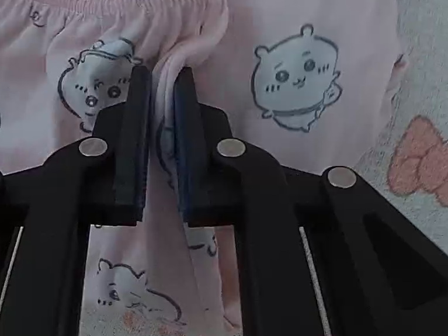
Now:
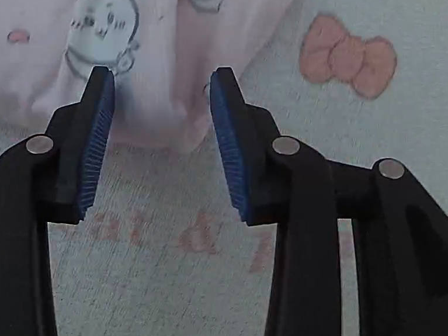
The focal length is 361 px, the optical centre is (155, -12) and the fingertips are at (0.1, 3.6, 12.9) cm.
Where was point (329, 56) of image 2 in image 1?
[419, 165]
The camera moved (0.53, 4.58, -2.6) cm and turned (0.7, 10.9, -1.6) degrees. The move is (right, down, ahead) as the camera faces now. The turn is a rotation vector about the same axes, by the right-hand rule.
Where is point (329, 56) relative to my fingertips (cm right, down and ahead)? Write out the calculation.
Same point in image 1: (419, 165)
Lens distortion: too large to triangulate
Estimated depth ≈ 14.6 cm
Right of the camera ≈ 7.8 cm
Down from the camera ≈ 3.1 cm
Offset = (right, down, depth) − fingertips = (7.8, 3.1, 14.6) − (0.1, 3.6, 12.9) = (7.7, -0.5, 1.7) cm
Would closing now pinch that exact spot? no
